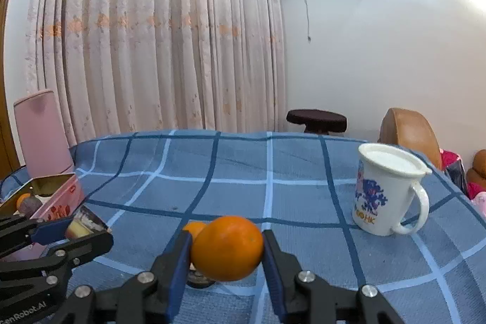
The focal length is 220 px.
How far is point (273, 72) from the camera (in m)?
2.094
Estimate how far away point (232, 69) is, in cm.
166.8
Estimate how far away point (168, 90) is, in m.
1.313
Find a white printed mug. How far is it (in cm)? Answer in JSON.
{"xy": [390, 173], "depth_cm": 18.2}
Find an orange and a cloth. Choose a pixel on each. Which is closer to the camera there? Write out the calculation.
Orange: at (227, 250), depth ≈ 9.7 cm
Cloth: at (161, 180), depth ≈ 37.9 cm
Compare the depths: 9.7 < 37.9
Answer: orange
